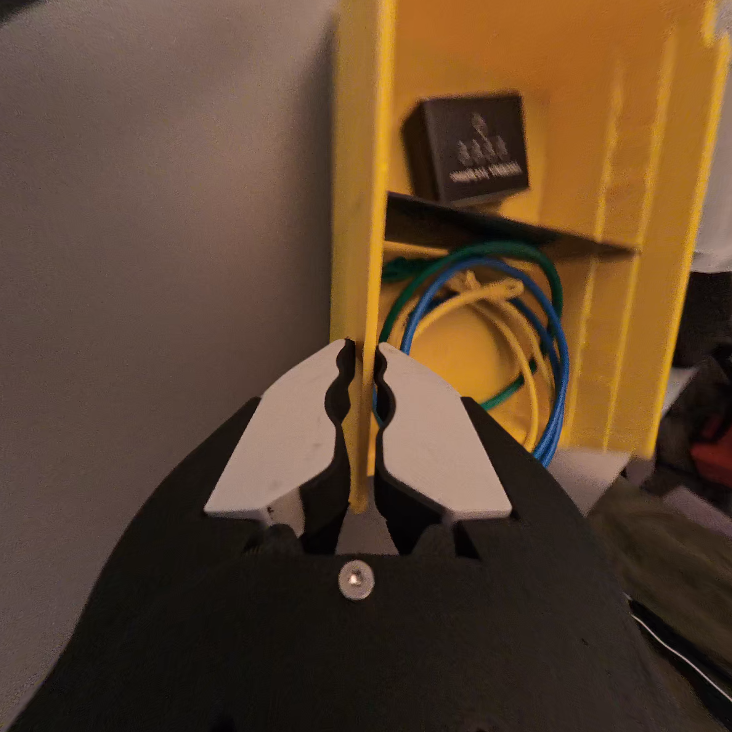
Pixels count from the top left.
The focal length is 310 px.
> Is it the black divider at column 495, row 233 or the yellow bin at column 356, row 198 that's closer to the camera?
The yellow bin
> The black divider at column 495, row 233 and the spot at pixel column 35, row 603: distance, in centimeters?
About 34.5 cm
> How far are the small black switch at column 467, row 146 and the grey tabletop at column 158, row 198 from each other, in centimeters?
About 18.4 cm
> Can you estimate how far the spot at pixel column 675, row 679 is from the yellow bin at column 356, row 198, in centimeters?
About 46.9 cm
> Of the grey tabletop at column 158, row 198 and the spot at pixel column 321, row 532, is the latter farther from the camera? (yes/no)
Yes
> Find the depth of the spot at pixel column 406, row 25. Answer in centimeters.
About 18.6 cm
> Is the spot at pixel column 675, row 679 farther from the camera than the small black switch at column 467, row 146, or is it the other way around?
The spot at pixel column 675, row 679
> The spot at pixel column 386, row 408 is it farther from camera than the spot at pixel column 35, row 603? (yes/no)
No
